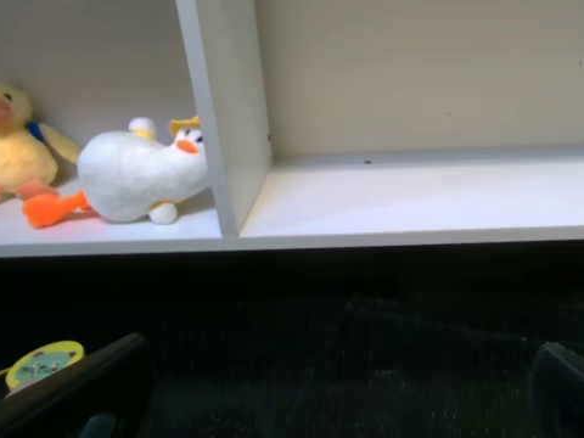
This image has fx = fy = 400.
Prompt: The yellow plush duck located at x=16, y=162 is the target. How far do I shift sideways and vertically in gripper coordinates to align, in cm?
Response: Left by 32 cm, then down by 6 cm

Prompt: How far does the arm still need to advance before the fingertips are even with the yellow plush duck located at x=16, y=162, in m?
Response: 0.29 m

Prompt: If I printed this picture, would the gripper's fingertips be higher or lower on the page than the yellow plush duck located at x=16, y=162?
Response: Lower

